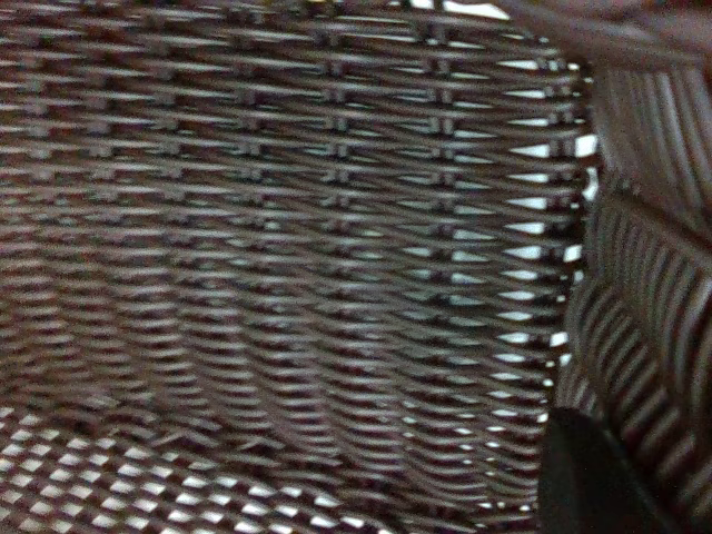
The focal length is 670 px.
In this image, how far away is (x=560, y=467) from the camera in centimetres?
10.8

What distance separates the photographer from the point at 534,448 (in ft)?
0.656

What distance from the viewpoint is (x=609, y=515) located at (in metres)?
0.090

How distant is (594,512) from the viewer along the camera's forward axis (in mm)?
91

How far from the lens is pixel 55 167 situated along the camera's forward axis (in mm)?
220

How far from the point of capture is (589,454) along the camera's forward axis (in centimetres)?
10.5

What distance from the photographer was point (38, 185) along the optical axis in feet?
0.739

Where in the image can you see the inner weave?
(288,256)

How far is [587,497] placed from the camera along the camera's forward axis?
0.309 ft
